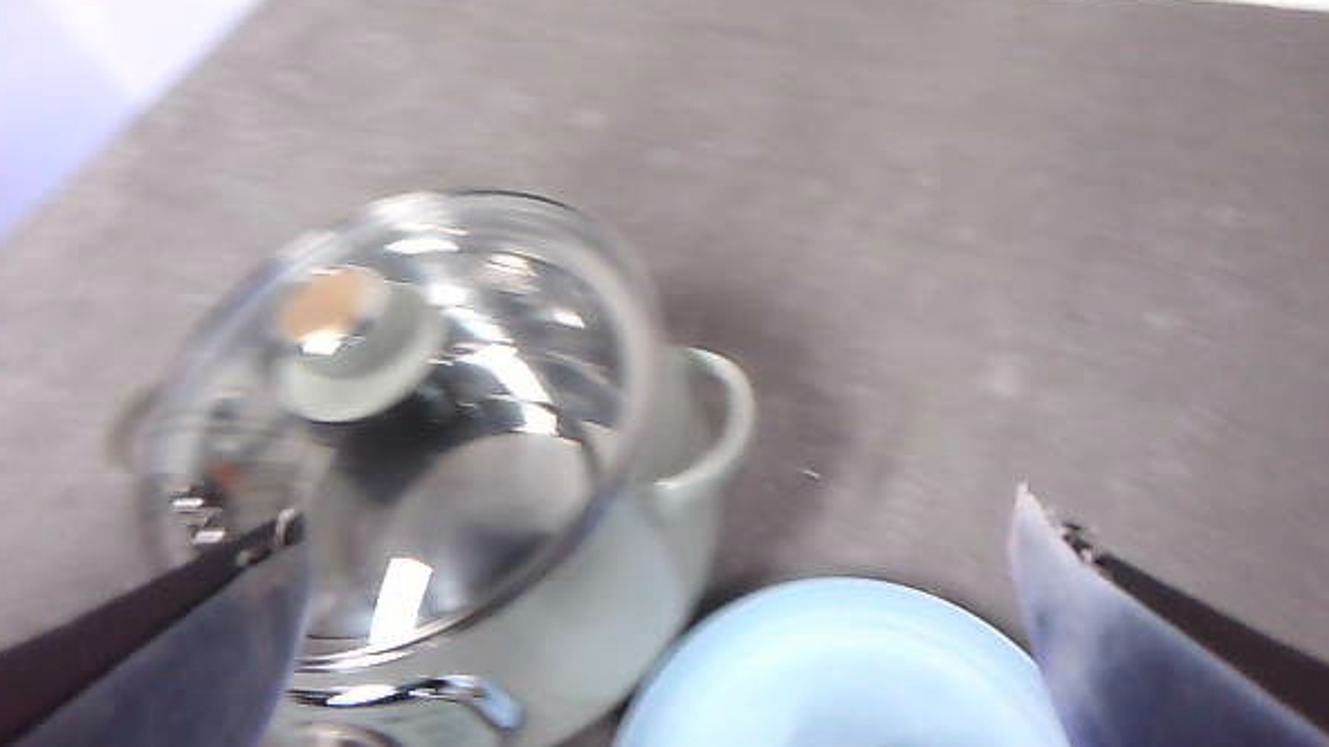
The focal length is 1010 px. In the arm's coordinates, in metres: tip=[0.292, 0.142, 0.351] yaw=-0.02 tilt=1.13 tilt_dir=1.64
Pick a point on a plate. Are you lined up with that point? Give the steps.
Plate: at (811, 678)
Spot straight below the gripper: below the image
Gap right in the image: about 0.007 m
Gap up in the image: about 0.126 m
Image right, in the arm's axes = (cos(yaw), sin(yaw)) = (cos(-0.02), sin(-0.02)) = (1.000, -0.020)
Image up, in the arm's axes = (-sin(yaw), cos(yaw)) = (0.020, 1.000)
Move = gap right * image right + gap up * image up = 0.007 * (1.000, -0.020) + 0.126 * (0.020, 1.000) = (0.010, 0.126) m
New position = tip + move = (0.292, 0.142) + (0.010, 0.126) = (0.302, 0.268) m
Length of the move = sqrt(0.010^2 + 0.126^2) = 0.126 m
Lined up (within 0.02 m)? 0.126 >= 0.02, so no
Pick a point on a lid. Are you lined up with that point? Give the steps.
Lid: at (411, 326)
Spot straight below the gripper: below the image
Gap right in the image: about -0.130 m
Gap up in the image: about 0.203 m
Image right, in the arm's axes = (cos(yaw), sin(yaw)) = (cos(-0.02), sin(-0.02)) = (1.000, -0.020)
Image up, in the arm's axes = (-sin(yaw), cos(yaw)) = (0.020, 1.000)
Move = gap right * image right + gap up * image up = -0.130 * (1.000, -0.020) + 0.203 * (0.020, 1.000) = (-0.126, 0.206) m
New position = tip + move = (0.292, 0.142) + (-0.126, 0.206) = (0.166, 0.348) m
Length of the move = sqrt((-0.126)^2 + 0.206^2) = 0.241 m
Lined up (within 0.02 m)? 0.241 >= 0.02, so no
